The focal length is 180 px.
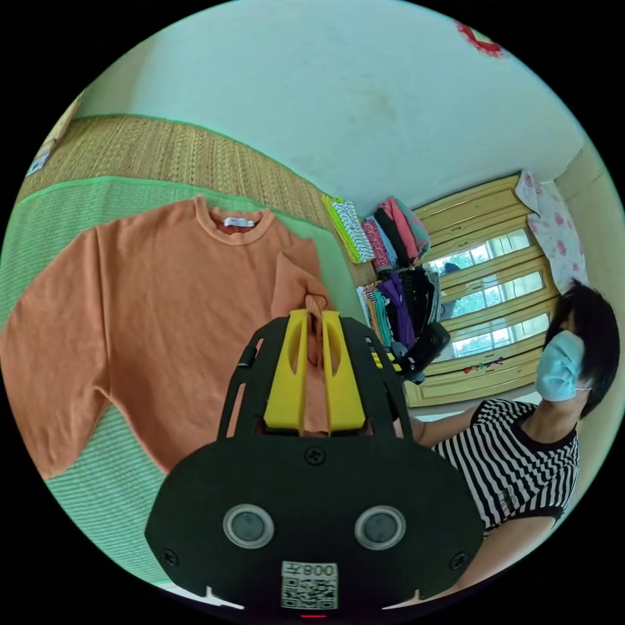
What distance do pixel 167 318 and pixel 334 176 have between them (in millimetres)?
959

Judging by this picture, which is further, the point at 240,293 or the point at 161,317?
the point at 240,293

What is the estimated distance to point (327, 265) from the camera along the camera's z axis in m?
0.670

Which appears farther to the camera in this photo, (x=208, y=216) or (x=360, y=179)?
(x=360, y=179)

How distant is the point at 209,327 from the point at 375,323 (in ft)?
2.258

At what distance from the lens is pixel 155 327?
20.9 cm

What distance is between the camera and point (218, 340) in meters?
0.290

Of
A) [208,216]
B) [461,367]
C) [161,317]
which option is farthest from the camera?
[461,367]

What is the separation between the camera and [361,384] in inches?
3.00

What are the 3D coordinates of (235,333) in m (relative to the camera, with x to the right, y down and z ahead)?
(-0.151, 0.027, 0.320)

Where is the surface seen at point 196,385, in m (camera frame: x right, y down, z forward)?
(-0.187, 0.105, 0.239)

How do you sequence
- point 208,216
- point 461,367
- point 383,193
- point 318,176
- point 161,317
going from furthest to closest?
point 461,367 > point 383,193 > point 318,176 > point 208,216 > point 161,317

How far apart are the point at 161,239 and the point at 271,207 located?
0.356 meters

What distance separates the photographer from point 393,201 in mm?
1003

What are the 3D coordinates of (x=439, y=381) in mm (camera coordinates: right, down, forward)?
(1218, 622, 1504)

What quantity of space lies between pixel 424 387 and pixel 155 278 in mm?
2091

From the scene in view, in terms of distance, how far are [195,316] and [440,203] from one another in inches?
73.30

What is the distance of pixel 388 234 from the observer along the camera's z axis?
3.605 ft

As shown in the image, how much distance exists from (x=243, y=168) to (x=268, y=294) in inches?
16.24

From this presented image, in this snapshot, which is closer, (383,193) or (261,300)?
(261,300)

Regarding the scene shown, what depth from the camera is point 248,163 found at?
1.430 feet

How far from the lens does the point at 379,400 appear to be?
6.9 cm

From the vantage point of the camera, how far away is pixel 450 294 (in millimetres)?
1343
